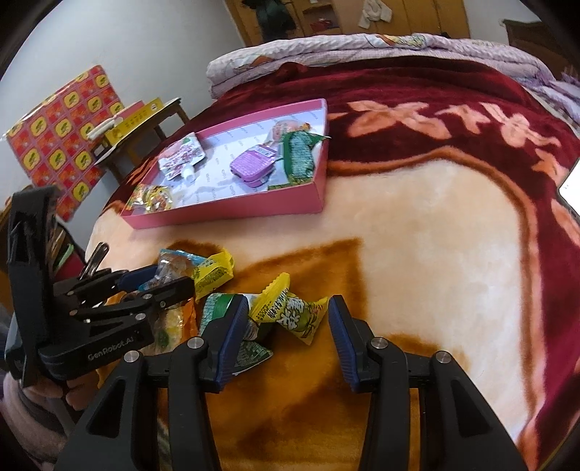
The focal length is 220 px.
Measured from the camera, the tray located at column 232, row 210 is 8 inches away.
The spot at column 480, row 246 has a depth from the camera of 5 inches.
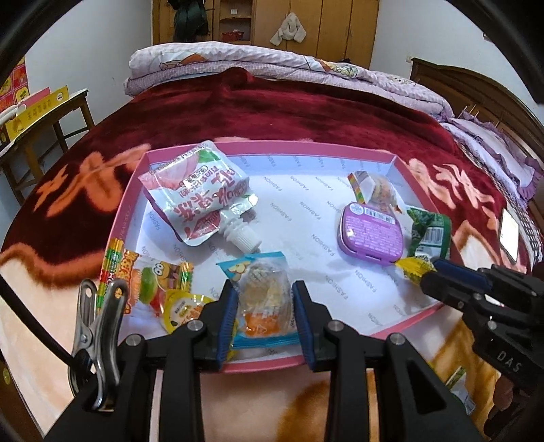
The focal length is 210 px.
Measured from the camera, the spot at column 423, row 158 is 12 inches away.
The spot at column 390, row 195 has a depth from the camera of 7 inches.
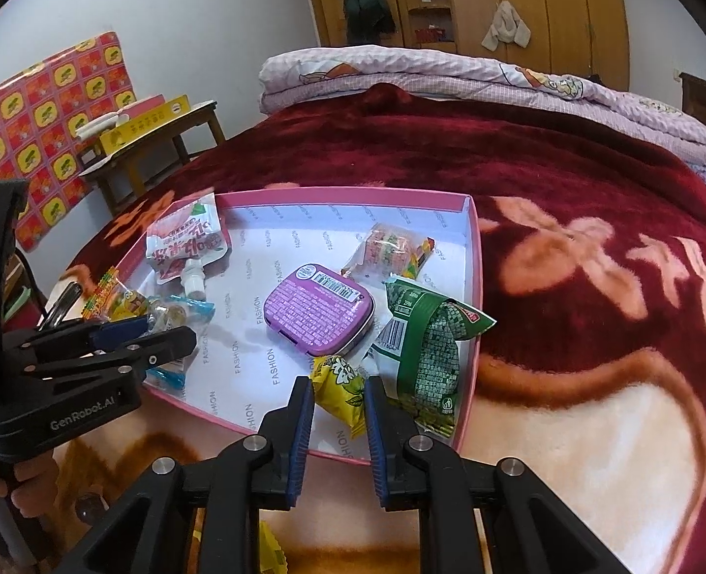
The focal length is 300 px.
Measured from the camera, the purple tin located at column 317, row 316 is 6 inches away.
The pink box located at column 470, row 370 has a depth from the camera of 4 inches.
